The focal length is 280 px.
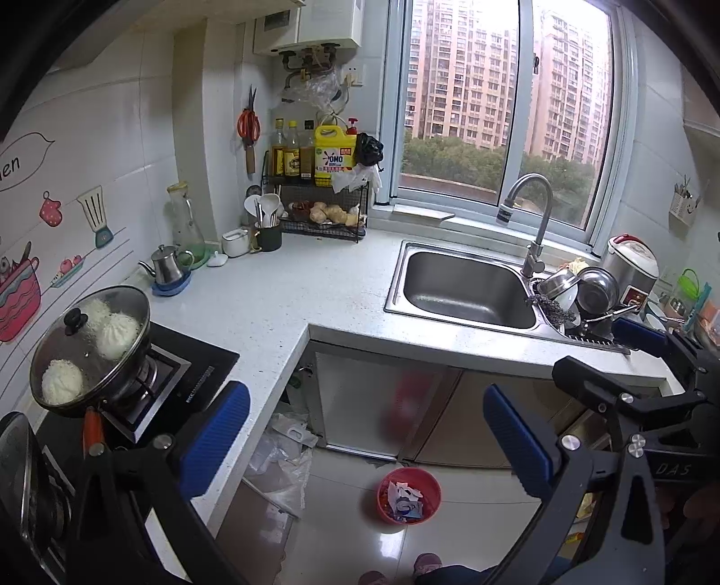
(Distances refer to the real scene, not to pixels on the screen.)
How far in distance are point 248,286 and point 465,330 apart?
1.841ft

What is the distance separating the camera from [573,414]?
0.639m

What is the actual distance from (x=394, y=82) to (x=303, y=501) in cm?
153.3

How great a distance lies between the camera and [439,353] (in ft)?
1.856

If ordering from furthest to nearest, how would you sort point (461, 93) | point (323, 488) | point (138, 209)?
point (323, 488), point (461, 93), point (138, 209)

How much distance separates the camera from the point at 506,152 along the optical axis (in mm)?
851

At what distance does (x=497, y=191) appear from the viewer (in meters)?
0.963

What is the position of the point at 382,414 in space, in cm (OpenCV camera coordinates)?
(5.7, 35.0, 79.6)

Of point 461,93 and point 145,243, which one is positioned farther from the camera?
point 461,93

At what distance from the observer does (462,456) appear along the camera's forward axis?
0.911m

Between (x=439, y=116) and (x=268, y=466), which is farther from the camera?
(x=439, y=116)

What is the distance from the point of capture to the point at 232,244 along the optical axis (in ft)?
2.584

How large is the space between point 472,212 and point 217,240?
95.9cm

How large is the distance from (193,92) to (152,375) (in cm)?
76.3

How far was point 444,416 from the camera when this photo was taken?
741 mm

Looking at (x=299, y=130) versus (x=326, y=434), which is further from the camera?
(x=326, y=434)

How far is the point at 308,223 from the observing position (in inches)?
36.64

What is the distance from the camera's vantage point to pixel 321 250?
34.35 inches

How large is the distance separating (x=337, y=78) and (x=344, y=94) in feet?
0.213

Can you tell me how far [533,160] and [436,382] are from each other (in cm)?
92.7

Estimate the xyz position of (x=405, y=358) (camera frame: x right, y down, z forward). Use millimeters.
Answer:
(92, 130, 604)

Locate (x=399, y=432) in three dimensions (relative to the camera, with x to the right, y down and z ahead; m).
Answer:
(0.119, 0.444, 0.852)

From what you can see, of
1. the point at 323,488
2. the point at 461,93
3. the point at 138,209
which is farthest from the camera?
the point at 323,488
